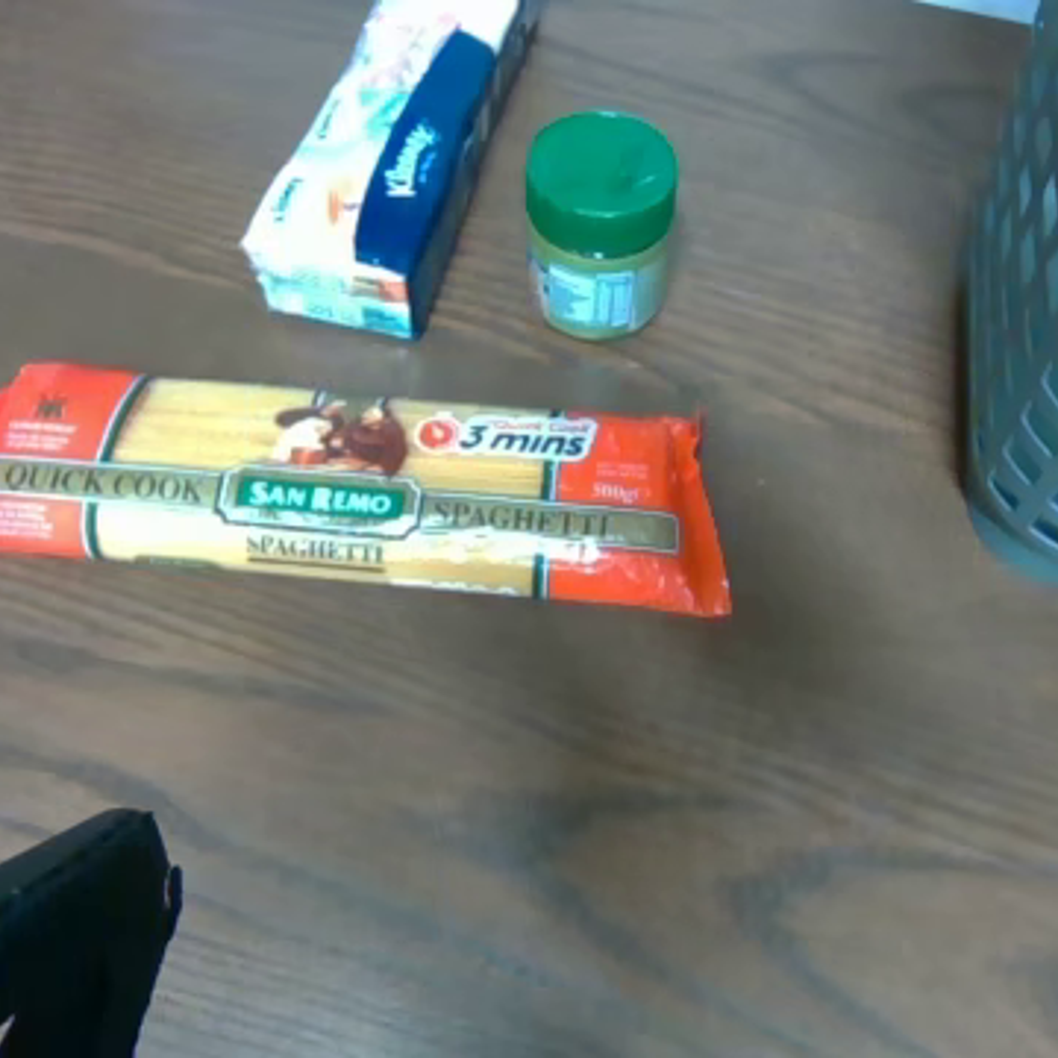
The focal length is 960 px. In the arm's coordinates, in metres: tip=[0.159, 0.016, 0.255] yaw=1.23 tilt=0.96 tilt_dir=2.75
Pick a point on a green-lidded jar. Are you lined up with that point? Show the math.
Green-lidded jar: pixel (603, 163)
Going straight down, the gripper lands at: (565, 997)
Error right in the picture ≈ 0.002 m
Error up in the picture ≈ 0.313 m
Picture right, in the arm's axes = (cos(yaw), sin(yaw)) = (cos(1.23), sin(1.23)) = (0.334, 0.942)
Picture up, in the arm's axes = (-sin(yaw), cos(yaw)) = (-0.942, 0.334)
Move = error right × picture right + error up × picture up = 0.002 × (0.334, 0.942) + 0.313 × (-0.942, 0.334) = (-0.294, 0.106) m
Goal = tip + move = (0.159, 0.016) + (-0.294, 0.106) = (-0.135, 0.122) m
Distance to move = √((-0.294)² + 0.106²) = 0.313 m
Lined up (within 0.02 m)? 0.313 ≥ 0.02, so no
